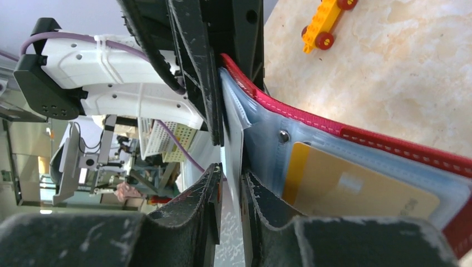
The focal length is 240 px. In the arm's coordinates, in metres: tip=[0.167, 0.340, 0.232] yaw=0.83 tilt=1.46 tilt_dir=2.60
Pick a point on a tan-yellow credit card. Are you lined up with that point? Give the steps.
Tan-yellow credit card: pixel (333, 187)
Where the gripper would land if lowered vertically: (416, 203)
Offset right in the picture ≈ 0.055 m, ignoring height (the point only appears left of the landing spot because of the viewpoint)
Offset up in the picture ≈ -0.022 m, ignoring height (the point only appears above the landing spot because of the viewpoint)
Picture right, in the arm's axes = (cos(yaw), sin(yaw)) = (cos(0.83), sin(0.83)) = (0.675, 0.738)
Picture up, in the arm's axes = (-sin(yaw), cos(yaw)) = (-0.738, 0.675)
Move = offset right * picture right + offset up * picture up = 0.055 * (0.675, 0.738) + (-0.022) * (-0.738, 0.675) = (0.053, 0.026) m
Goal = tip + move = (0.167, 0.340) + (0.053, 0.026) = (0.220, 0.366) m
Length of the move = sqrt(0.053^2 + 0.026^2) = 0.059 m
Lined up (within 0.02 m)? 0.059 >= 0.02, so no
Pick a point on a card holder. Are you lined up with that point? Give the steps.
Card holder: pixel (438, 167)
Where the gripper would land if lowered vertically: (416, 203)
Offset right in the picture ≈ 0.092 m
Offset up in the picture ≈ -0.023 m, ignoring height (the point only appears above the landing spot because of the viewpoint)
Picture right, in the arm's axes = (cos(yaw), sin(yaw)) = (cos(0.83), sin(0.83)) = (0.675, 0.738)
Picture up, in the arm's axes = (-sin(yaw), cos(yaw)) = (-0.738, 0.675)
Move = offset right * picture right + offset up * picture up = 0.092 * (0.675, 0.738) + (-0.023) * (-0.738, 0.675) = (0.079, 0.052) m
Goal = tip + move = (0.167, 0.340) + (0.079, 0.052) = (0.246, 0.392) m
Length of the move = sqrt(0.079^2 + 0.052^2) = 0.095 m
Lined up (within 0.02 m)? 0.095 >= 0.02, so no
